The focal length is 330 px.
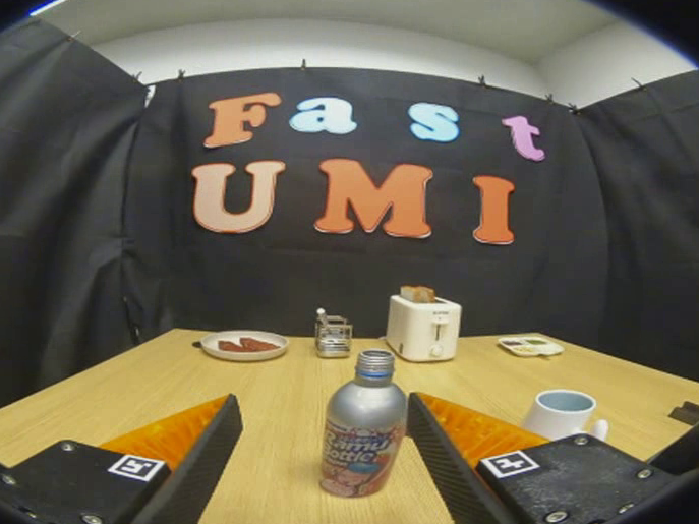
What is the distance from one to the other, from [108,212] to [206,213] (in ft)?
1.024

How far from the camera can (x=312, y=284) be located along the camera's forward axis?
0.868 m

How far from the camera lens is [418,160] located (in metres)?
0.887

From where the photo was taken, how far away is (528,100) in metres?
0.916

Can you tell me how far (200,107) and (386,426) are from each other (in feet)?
3.489

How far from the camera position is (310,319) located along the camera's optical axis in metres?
0.866

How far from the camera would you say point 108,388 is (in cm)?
42.6

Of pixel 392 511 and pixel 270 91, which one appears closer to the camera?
pixel 392 511

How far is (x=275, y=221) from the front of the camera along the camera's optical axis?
34.13 inches

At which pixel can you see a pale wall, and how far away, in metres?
[314, 46], 1.005 metres

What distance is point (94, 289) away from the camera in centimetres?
72.4

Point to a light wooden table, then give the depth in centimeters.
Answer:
(266, 392), 48.9 centimeters

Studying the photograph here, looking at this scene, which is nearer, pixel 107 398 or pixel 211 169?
pixel 107 398

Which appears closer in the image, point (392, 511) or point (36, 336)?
point (392, 511)

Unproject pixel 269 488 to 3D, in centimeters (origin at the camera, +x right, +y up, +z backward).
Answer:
(-6.9, -24.3, -23.6)

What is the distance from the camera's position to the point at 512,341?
31.22 inches

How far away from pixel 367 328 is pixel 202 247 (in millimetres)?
519

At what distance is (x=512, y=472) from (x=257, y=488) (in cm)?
27.8

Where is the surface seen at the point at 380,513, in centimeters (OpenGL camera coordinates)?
(3.5, -24.2, -20.5)
